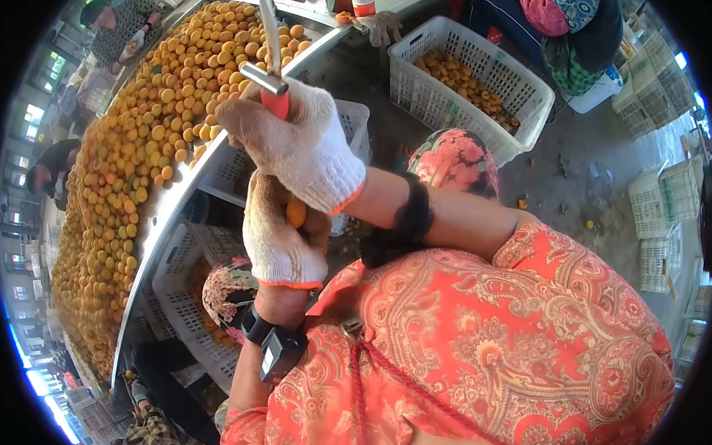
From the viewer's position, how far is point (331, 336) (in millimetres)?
200

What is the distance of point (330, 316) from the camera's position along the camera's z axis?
0.24 metres

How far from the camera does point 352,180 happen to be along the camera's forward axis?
0.18 metres

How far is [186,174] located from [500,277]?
0.67 meters

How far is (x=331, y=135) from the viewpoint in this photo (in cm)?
15.7

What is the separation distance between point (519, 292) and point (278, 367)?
0.688ft

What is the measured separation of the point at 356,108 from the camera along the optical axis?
58.5 cm

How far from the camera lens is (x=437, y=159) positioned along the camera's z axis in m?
0.35

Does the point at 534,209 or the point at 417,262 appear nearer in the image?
the point at 417,262

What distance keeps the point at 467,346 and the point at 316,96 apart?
0.20 metres

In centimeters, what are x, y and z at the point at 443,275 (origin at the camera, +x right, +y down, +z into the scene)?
(7.1, 4.3, 18.0)

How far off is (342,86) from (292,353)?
3.288 ft

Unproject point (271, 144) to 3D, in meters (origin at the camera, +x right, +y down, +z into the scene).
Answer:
(-0.054, -0.050, 0.139)

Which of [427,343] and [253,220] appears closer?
[427,343]

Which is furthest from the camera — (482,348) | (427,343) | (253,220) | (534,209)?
(534,209)

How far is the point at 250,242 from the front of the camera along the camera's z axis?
0.643ft

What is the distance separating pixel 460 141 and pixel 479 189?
0.08 m

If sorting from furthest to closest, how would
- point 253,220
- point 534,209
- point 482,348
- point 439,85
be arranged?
point 534,209 > point 439,85 > point 253,220 > point 482,348

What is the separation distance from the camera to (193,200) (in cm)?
76.9

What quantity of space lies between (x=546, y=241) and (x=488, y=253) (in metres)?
0.07

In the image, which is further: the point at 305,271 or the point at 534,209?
the point at 534,209

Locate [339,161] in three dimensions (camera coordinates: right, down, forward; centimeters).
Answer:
(-1.2, -4.4, 16.7)

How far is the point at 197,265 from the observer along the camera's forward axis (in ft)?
2.79
